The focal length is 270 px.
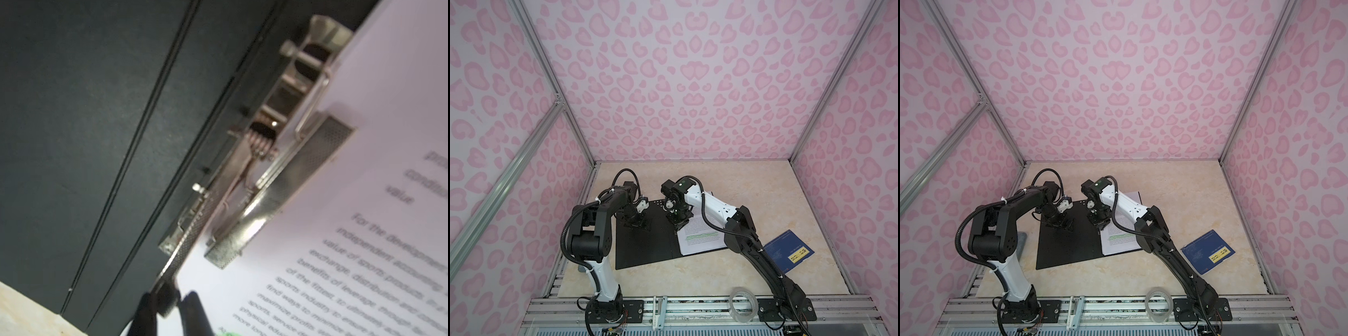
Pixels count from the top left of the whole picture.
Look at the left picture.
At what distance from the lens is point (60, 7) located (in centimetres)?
7.1

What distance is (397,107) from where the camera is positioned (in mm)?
80

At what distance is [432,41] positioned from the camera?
72 mm

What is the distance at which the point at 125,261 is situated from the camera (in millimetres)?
128

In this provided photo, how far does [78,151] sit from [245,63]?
70 millimetres

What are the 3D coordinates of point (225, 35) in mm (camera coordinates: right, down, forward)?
(0, -34, 74)

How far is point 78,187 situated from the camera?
10.7 cm

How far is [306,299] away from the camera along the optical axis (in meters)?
0.120

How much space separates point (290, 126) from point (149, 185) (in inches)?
2.15

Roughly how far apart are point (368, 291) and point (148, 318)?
0.267ft

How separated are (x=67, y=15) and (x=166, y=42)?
0.107 ft

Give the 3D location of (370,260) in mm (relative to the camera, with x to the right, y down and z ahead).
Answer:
(48, 29, 106)

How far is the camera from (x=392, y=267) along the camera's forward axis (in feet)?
0.350

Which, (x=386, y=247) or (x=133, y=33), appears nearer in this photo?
(x=133, y=33)

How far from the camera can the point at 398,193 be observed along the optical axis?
0.092 metres

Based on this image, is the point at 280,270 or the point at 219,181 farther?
the point at 280,270

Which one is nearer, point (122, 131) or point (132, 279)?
point (122, 131)

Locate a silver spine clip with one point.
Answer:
[257,178]
